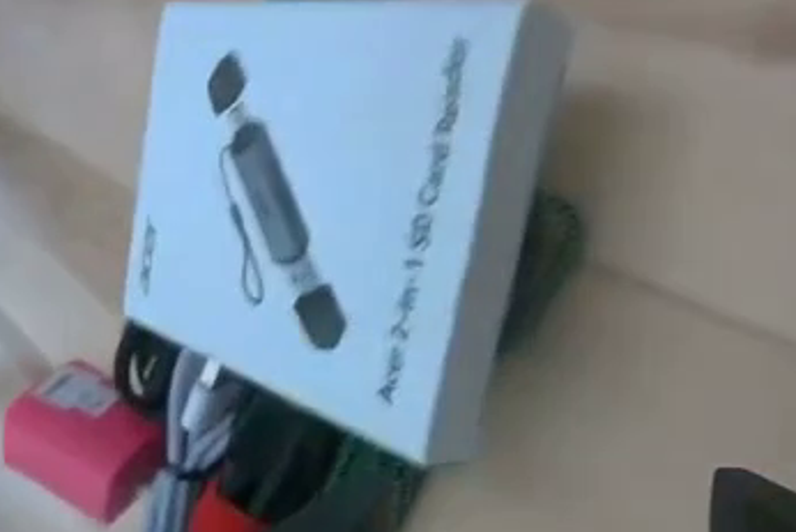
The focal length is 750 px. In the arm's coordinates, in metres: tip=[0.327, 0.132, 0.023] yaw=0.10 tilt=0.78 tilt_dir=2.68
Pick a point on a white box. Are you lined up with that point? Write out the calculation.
White box: at (350, 201)
Going straight down, the gripper lands at: (684, 470)
Offset right in the picture: about -0.054 m
Offset up in the picture: about 0.053 m
Picture right, in the arm's axes = (cos(yaw), sin(yaw)) = (cos(0.10), sin(0.10)) = (0.995, 0.100)
Picture up, in the arm's axes = (-sin(yaw), cos(yaw)) = (-0.100, 0.995)
Move = offset right * picture right + offset up * picture up = -0.054 * (0.995, 0.100) + 0.053 * (-0.100, 0.995) = (-0.059, 0.047) m
Target = tip + move = (0.327, 0.132) + (-0.059, 0.047) = (0.268, 0.179) m
Length of the move = sqrt((-0.059)^2 + 0.047^2) = 0.075 m
Lined up (within 0.02 m)? 0.075 >= 0.02, so no
